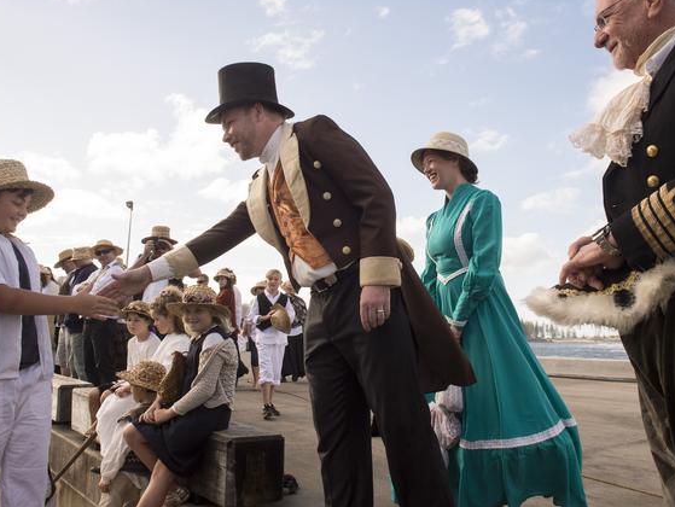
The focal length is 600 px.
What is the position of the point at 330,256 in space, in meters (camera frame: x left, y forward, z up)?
(0.03, 2.27, -0.01)

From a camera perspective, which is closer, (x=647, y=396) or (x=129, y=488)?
(x=647, y=396)

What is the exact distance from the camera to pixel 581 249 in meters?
1.65

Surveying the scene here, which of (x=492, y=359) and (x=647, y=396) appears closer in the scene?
(x=647, y=396)

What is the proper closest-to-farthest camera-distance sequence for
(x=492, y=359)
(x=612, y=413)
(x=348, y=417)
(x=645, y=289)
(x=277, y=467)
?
1. (x=645, y=289)
2. (x=348, y=417)
3. (x=492, y=359)
4. (x=277, y=467)
5. (x=612, y=413)

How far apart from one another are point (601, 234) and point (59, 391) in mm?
6532

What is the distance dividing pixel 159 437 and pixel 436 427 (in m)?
2.08

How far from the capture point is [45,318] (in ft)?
12.2

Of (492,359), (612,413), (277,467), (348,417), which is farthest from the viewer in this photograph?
(612,413)

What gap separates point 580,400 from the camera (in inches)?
308

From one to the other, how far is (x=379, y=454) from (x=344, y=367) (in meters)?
2.78

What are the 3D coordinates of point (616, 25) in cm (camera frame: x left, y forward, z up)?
(-82, 172, 67)

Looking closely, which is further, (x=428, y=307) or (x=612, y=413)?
(x=612, y=413)

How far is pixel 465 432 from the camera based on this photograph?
2.77 meters

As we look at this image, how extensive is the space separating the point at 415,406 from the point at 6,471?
2432 mm

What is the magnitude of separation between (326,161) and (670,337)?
1.36 m

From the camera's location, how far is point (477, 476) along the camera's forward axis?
8.79ft

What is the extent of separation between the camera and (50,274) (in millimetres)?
12502

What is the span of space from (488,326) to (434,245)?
0.54m

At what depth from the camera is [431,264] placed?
3350mm

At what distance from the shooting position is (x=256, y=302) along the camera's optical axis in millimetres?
9552

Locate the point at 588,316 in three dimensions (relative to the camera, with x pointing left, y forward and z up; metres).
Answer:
(-0.67, 1.58, -0.17)

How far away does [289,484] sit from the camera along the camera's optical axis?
3.93 m
